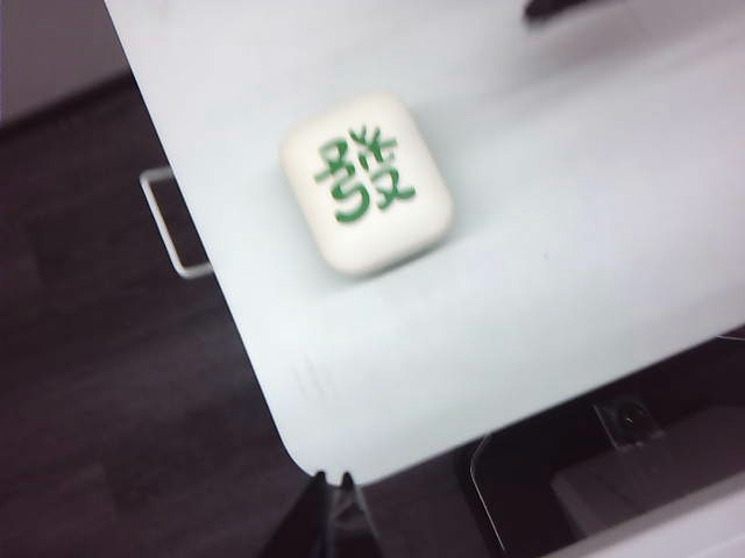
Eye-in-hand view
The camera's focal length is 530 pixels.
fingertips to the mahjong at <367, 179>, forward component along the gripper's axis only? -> 228 mm
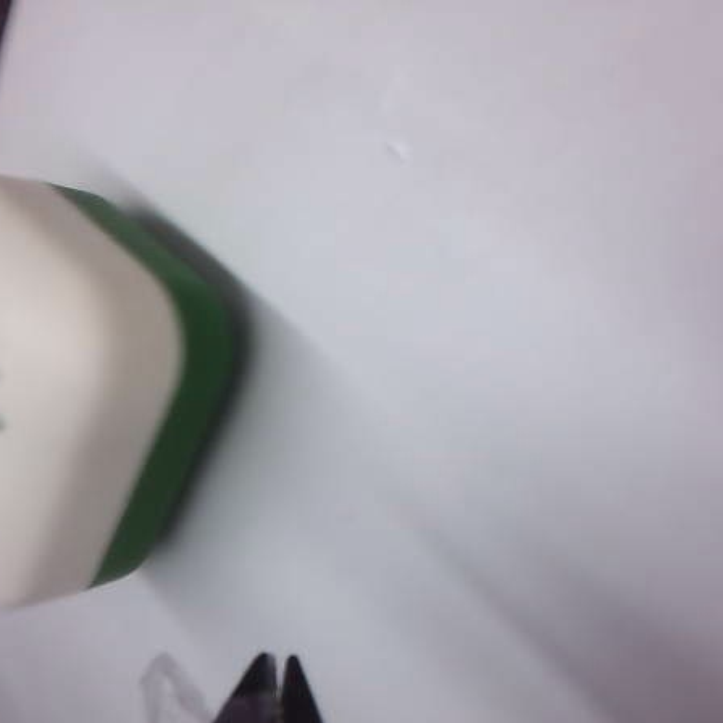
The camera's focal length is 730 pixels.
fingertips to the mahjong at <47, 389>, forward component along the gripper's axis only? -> 77 mm
